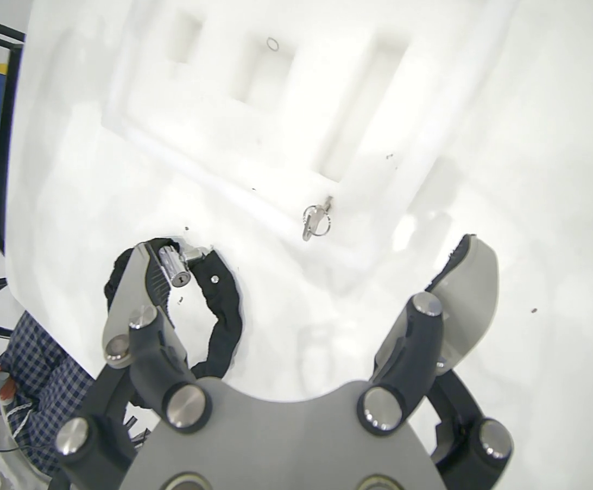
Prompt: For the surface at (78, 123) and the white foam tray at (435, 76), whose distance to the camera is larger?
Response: Seen from the camera, of the surface at (78, 123) and the white foam tray at (435, 76) the further one is the surface at (78, 123).

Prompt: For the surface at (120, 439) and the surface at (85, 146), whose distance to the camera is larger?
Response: Seen from the camera, of the surface at (120, 439) and the surface at (85, 146) the further one is the surface at (85, 146).

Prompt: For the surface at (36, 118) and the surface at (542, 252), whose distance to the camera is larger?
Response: Seen from the camera, of the surface at (36, 118) and the surface at (542, 252) the further one is the surface at (36, 118).

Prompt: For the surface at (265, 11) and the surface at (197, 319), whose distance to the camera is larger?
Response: Seen from the camera, of the surface at (265, 11) and the surface at (197, 319) the further one is the surface at (197, 319).

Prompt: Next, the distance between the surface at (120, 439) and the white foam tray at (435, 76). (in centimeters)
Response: Going straight from the surface at (120, 439) to the white foam tray at (435, 76) covers 22.6 cm.

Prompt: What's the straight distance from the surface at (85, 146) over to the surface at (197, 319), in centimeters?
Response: The 3D distance between the surface at (85, 146) and the surface at (197, 319) comes to 28.5 cm.

